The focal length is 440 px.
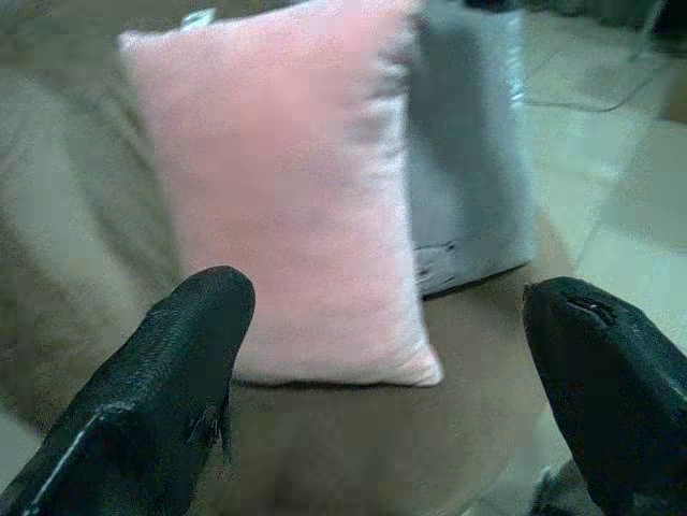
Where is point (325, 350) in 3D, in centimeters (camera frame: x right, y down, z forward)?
(-2.6, 9.6, 45.2)

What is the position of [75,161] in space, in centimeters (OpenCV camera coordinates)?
(-27.7, -9.6, 43.6)

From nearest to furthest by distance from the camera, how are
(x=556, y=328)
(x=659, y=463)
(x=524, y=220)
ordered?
1. (x=659, y=463)
2. (x=556, y=328)
3. (x=524, y=220)

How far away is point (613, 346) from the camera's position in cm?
7.1

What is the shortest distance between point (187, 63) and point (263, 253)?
6.72 inches

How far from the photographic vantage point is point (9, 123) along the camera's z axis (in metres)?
0.399

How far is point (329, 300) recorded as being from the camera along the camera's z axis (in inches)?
16.60

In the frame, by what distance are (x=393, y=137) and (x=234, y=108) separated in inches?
5.35

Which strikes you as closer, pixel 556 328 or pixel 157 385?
pixel 157 385

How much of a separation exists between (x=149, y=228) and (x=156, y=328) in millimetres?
471

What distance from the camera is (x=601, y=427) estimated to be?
2.80 inches

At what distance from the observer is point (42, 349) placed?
0.321 meters

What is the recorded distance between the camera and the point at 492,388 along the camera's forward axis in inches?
20.07

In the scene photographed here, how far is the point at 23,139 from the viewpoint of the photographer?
0.401 m

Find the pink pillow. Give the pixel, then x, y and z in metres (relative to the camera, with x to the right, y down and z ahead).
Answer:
(291, 194), at (-0.051, -0.054, 0.376)

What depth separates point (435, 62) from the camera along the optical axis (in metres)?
0.410

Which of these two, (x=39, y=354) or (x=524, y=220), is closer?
(x=39, y=354)

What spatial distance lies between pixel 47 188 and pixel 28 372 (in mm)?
167
